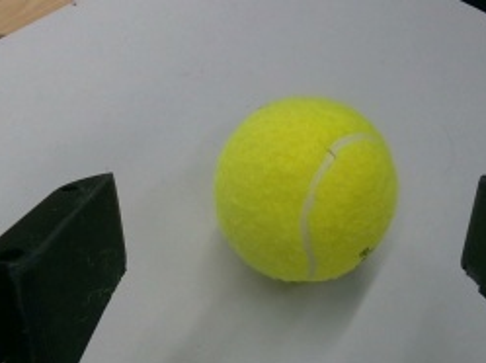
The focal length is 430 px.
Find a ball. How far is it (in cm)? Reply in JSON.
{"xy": [305, 188], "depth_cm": 12.8}
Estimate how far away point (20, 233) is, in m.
0.074
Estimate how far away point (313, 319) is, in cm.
16.7
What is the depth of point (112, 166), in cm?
19.3
